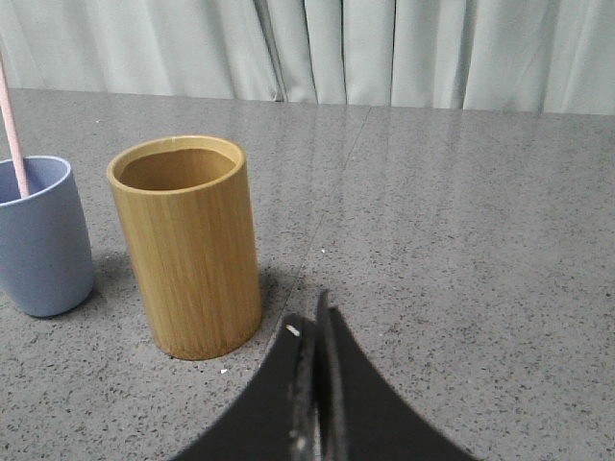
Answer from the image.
[request] What is the longest dimension of the cup located at (150, 181)? [inches] No need to be exact. Return JSON.
[reply] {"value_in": 6}
[request] Could you tell me the width of the cup located at (150, 181)? [inches] No need to be exact. Return JSON.
[reply] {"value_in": 3}
